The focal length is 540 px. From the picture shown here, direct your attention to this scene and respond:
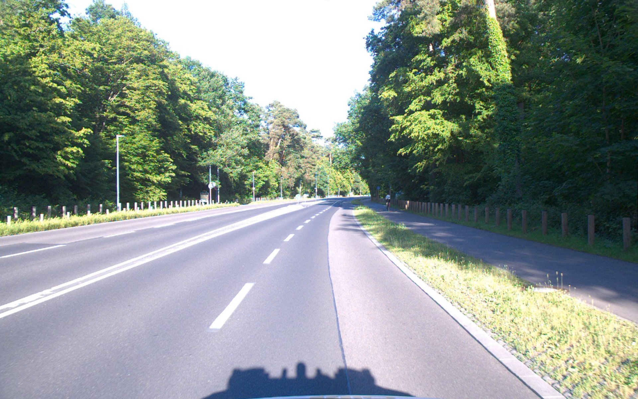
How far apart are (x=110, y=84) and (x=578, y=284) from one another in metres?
46.1

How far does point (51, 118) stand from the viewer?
30.8m

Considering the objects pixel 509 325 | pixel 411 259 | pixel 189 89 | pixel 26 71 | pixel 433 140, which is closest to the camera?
pixel 509 325

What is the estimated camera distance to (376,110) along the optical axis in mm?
54881

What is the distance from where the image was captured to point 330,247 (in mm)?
15322

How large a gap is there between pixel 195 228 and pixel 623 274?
16787 millimetres

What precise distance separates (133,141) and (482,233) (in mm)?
36125

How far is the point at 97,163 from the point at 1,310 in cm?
3485

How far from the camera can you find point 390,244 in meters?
16.5

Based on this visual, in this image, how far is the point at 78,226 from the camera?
22479 mm

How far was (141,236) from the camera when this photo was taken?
1782cm

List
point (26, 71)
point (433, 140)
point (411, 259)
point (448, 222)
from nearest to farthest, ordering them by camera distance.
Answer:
point (411, 259)
point (448, 222)
point (26, 71)
point (433, 140)

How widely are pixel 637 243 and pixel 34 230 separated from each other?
19.6m

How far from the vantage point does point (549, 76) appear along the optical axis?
16.1m

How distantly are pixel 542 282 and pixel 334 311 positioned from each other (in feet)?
13.7

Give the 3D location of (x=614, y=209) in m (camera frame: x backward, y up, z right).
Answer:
(-15.09, -0.37, 8.18)

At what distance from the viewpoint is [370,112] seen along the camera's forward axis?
5382cm

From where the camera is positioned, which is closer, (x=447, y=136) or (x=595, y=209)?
(x=595, y=209)

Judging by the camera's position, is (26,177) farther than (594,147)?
Yes

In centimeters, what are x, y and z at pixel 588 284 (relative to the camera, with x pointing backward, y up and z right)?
(-879, -138, 432)

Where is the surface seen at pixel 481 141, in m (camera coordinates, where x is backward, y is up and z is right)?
(-34.73, 3.39, 10.17)

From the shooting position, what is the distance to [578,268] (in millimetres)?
10725

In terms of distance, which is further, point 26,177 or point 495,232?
point 26,177
